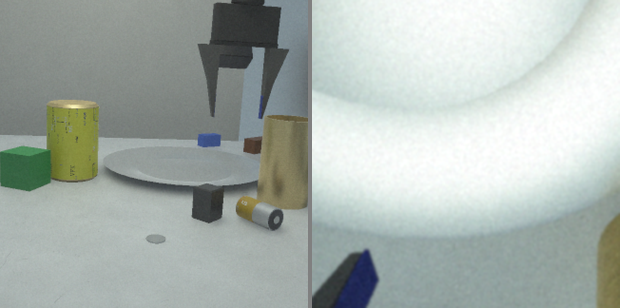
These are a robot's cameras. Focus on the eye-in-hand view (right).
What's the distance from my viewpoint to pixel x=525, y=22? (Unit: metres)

0.176 metres

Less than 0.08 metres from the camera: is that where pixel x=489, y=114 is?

No

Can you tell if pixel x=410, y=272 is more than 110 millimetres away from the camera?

Yes

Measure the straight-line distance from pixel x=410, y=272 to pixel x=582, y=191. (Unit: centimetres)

10.2 centimetres

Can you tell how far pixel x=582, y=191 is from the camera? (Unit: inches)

7.8 inches

